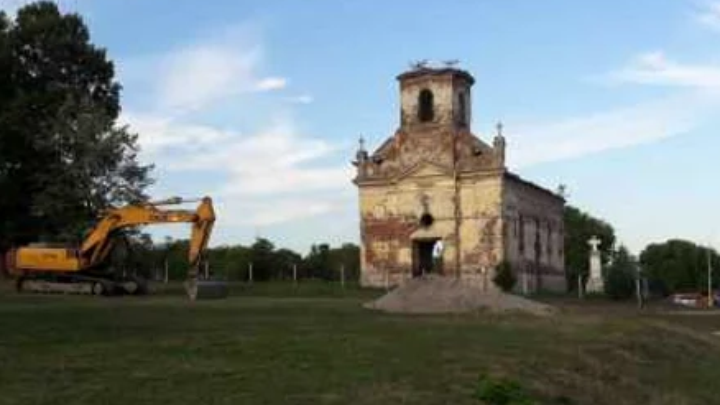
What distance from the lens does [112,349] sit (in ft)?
52.2

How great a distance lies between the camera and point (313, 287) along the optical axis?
50227mm

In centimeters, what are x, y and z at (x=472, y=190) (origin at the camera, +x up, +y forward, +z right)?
(68, 5562, 625)

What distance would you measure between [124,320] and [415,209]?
117 feet

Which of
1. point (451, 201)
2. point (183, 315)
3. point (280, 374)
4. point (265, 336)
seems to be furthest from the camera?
point (451, 201)

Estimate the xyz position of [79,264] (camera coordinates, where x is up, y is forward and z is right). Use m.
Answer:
(-2.15, 35.08, -9.71)

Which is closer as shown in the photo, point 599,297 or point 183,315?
point 183,315

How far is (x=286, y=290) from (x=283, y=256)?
33.5m

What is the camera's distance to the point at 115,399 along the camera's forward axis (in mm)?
11314

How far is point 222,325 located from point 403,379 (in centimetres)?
862

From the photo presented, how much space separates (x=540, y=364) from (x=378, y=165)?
136 ft

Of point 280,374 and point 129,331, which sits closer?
point 280,374

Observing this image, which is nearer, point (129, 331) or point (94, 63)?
point (129, 331)

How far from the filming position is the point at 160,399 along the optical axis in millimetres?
11369

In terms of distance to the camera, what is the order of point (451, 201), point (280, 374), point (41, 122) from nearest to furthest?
point (280, 374) → point (41, 122) → point (451, 201)

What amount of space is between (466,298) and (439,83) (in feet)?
89.4

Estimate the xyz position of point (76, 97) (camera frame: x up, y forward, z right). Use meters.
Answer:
(4.73, 46.37, -12.88)

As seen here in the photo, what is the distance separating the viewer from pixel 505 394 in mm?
12731

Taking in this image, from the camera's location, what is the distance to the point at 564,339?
22.1 m

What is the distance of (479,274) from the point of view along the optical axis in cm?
5477

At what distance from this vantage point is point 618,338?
24.0m

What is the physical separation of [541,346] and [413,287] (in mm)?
12745

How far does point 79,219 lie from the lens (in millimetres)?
43954
